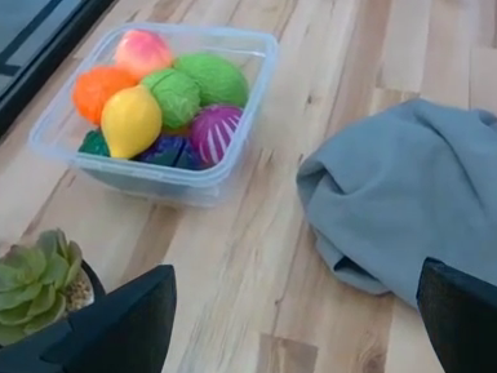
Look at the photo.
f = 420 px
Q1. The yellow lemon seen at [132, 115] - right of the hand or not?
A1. no

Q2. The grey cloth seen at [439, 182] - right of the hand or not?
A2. yes

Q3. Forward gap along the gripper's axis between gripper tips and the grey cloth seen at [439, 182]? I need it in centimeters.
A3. 18.2 centimeters ahead.

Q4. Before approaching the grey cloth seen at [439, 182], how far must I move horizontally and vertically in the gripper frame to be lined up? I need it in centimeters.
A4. It's 11.7 centimeters right and 2.7 centimeters down.

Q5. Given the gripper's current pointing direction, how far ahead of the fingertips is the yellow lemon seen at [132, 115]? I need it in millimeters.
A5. 211 millimeters along the approach axis.

